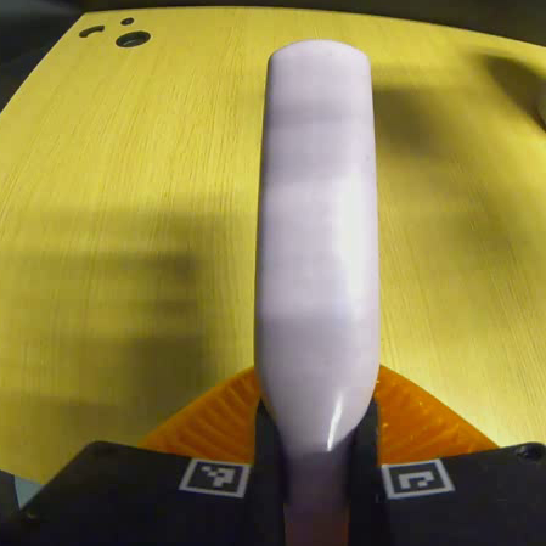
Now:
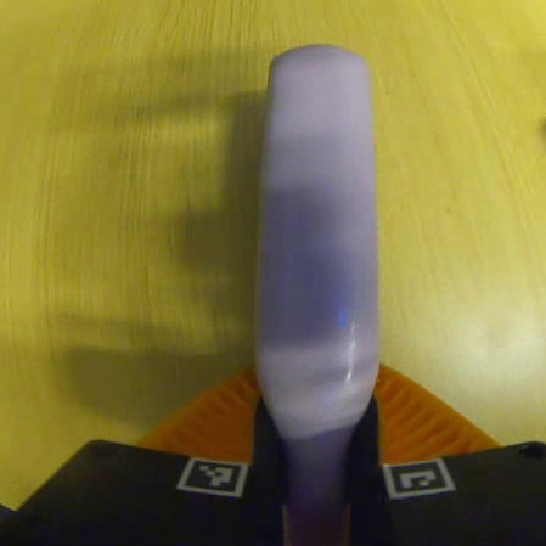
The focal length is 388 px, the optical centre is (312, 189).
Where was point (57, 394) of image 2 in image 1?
[75, 368]
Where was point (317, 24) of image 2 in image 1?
hidden
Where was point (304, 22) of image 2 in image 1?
hidden
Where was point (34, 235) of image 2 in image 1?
[80, 261]
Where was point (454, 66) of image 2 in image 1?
hidden
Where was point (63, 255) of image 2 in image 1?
[103, 276]
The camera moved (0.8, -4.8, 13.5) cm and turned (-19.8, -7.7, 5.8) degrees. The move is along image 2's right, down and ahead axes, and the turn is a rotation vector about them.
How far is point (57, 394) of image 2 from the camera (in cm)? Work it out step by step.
Same point in image 1: (75, 368)
Lens distortion: too large to triangulate
Estimated depth ≈ 15.0 cm
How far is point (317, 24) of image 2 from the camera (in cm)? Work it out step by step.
Same point in image 1: hidden, so can't triangulate
Estimated depth ≈ 22.0 cm
